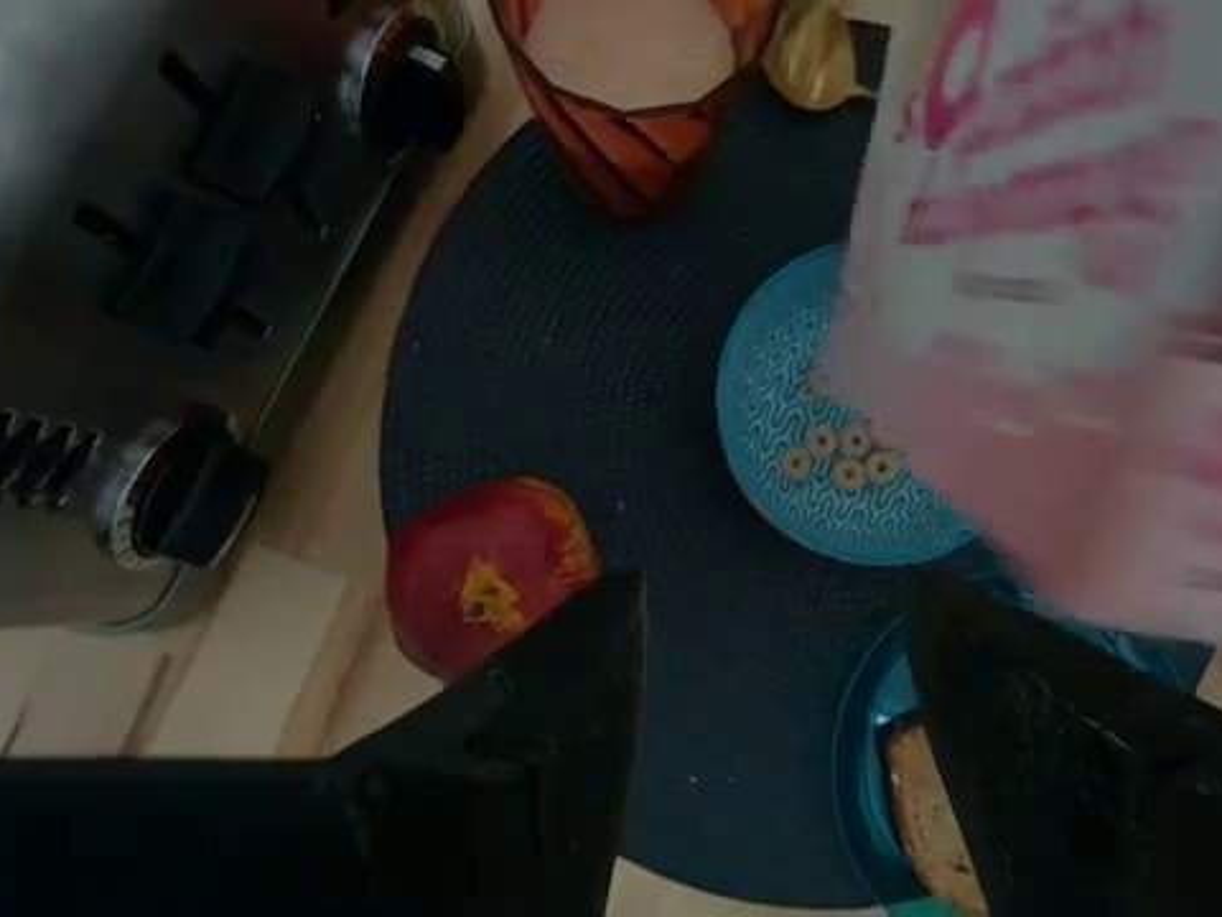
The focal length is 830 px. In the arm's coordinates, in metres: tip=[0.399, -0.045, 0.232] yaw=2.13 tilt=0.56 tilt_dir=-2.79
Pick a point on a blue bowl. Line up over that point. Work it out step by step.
Blue bowl: pixel (849, 454)
Where the gripper would land: (664, 623)
Offset right in the picture ≈ 0.062 m
Offset up in the picture ≈ 0.060 m
Picture right, in the arm's axes = (cos(yaw), sin(yaw)) = (cos(2.13), sin(2.13)) = (-0.531, 0.848)
Picture up, in the arm's axes = (-sin(yaw), cos(yaw)) = (-0.848, -0.531)
Move = offset right × picture right + offset up × picture up = 0.062 × (-0.531, 0.848) + 0.060 × (-0.848, -0.531) = (-0.084, 0.021) m
Target = tip + move = (0.399, -0.045) + (-0.084, 0.021) = (0.315, -0.024) m
Distance to move = √((-0.084)² + 0.021²) = 0.087 m
Lined up already (within 0.02 m)? 0.087 ≥ 0.02, so no
